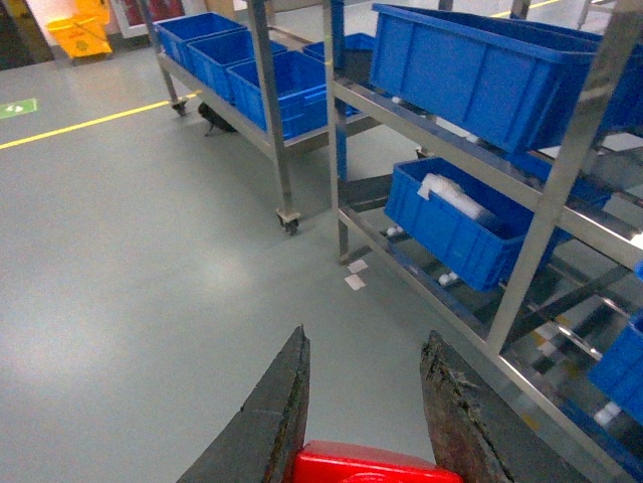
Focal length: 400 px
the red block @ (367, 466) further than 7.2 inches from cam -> nope
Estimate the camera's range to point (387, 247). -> 46.0 inches
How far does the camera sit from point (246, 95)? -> 59.2 inches
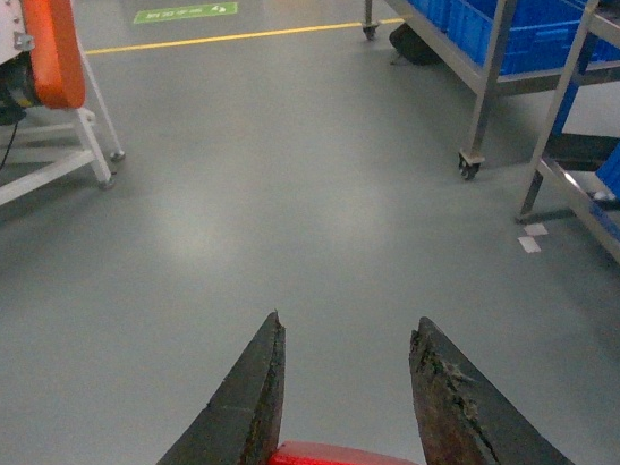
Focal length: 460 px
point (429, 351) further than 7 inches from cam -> nope
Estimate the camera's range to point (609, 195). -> 48.8 inches
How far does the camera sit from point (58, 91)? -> 53.5 inches
